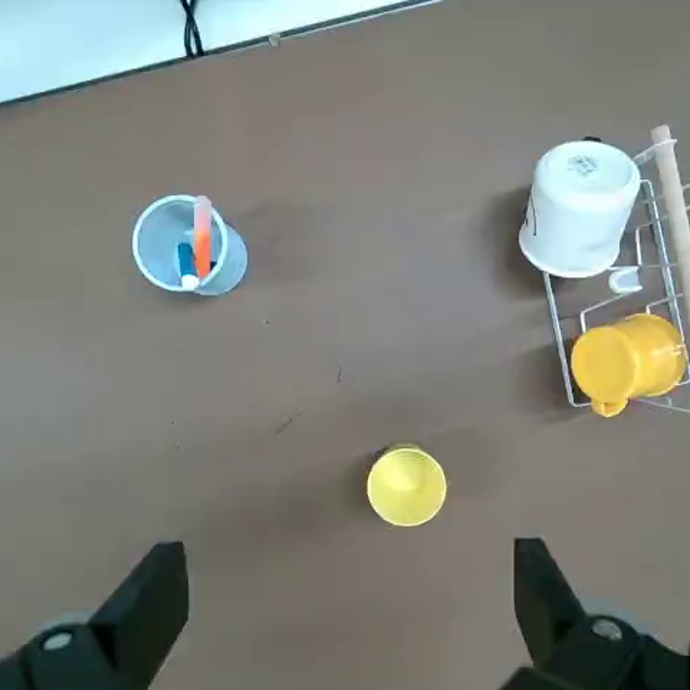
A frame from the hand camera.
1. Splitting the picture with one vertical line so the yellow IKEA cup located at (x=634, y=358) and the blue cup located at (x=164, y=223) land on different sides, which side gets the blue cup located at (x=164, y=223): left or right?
left
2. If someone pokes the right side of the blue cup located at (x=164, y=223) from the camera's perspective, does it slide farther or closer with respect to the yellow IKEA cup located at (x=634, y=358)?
farther
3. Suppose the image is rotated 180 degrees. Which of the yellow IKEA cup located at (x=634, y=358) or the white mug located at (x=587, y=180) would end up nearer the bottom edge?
the white mug
